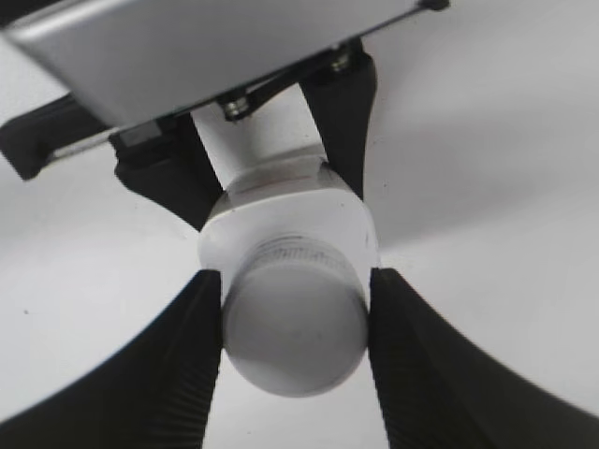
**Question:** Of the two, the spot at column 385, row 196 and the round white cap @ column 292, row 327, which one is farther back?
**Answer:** The spot at column 385, row 196

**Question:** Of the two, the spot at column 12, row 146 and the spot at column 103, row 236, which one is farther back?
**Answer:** The spot at column 103, row 236

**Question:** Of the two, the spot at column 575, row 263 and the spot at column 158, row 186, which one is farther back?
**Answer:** The spot at column 575, row 263

